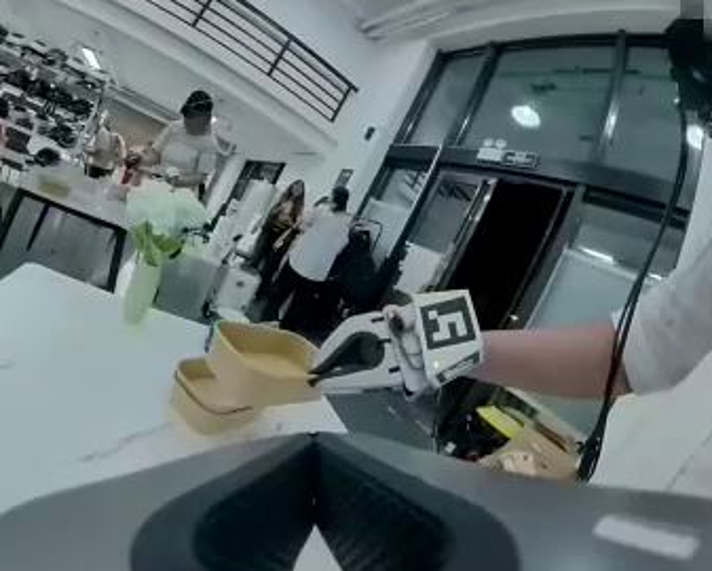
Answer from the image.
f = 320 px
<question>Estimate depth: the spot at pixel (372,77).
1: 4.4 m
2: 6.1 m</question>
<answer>1: 4.4 m</answer>
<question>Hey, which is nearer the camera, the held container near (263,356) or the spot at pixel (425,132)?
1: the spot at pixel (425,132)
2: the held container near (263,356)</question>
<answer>2: the held container near (263,356)</answer>
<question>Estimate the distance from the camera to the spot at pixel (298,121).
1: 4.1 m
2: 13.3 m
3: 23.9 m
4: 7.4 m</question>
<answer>1: 4.1 m</answer>
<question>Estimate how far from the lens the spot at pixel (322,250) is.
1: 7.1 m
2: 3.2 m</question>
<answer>2: 3.2 m</answer>
